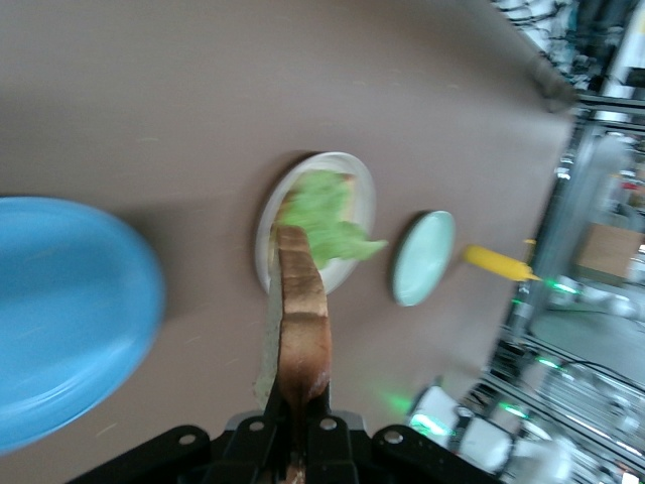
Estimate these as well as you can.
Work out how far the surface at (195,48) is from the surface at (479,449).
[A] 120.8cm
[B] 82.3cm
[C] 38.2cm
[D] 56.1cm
A
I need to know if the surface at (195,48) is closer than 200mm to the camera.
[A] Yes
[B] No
B
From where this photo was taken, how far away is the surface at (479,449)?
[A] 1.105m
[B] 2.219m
A
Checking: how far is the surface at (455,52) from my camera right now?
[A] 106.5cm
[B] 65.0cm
B
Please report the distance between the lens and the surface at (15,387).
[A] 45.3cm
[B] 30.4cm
B
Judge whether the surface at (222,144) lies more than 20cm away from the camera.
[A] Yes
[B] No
A
